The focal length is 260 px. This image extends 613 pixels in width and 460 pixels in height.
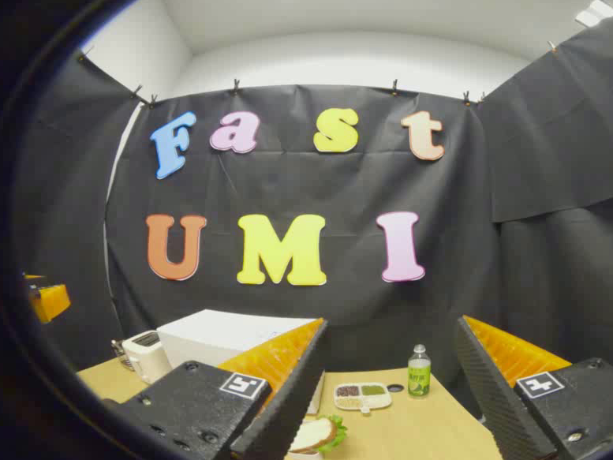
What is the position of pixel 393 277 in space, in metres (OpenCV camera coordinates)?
(0.309, 0.200, 0.868)

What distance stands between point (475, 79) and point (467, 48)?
507 millimetres

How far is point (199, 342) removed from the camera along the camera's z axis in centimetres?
57.3

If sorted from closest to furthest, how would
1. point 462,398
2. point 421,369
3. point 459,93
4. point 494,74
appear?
1. point 421,369
2. point 462,398
3. point 459,93
4. point 494,74

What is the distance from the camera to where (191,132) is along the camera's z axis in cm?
104.8

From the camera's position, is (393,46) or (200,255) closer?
(200,255)

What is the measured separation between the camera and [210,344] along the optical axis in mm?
567

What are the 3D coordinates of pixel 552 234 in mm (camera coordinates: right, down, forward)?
(747, 25, 505)

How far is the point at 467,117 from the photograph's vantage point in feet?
3.047

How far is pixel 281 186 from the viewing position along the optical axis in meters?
1.007

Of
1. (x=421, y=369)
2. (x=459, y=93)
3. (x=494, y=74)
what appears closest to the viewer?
(x=421, y=369)

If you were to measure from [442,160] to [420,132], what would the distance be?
184 mm

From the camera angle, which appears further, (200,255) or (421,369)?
(200,255)

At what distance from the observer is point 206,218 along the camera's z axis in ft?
3.303

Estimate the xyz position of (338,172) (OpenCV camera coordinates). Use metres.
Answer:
(0.123, -0.261, 0.985)

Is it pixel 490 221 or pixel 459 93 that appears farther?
pixel 459 93

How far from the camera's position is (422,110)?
0.979 m

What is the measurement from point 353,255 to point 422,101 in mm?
904

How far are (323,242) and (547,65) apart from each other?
119.7 centimetres

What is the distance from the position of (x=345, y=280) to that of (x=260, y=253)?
1.143 ft

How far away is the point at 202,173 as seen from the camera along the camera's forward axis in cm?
103.0

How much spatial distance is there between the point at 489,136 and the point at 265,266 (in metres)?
1.170

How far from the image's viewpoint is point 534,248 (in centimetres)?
58.6
